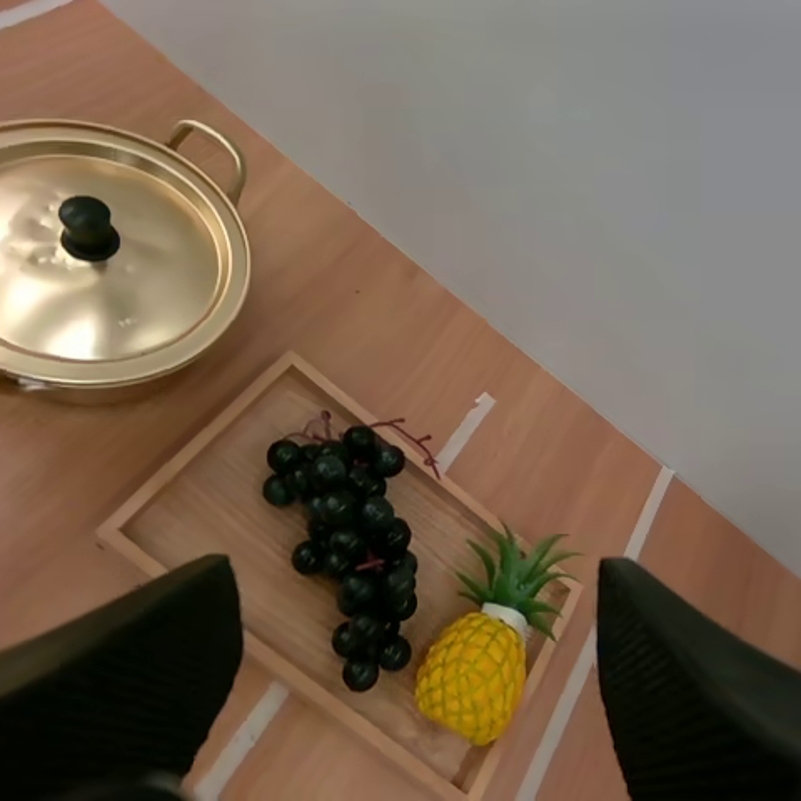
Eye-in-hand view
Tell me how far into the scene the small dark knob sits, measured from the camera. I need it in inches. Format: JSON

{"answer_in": 13.2}

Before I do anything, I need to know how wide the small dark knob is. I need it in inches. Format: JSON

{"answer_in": 1.1}

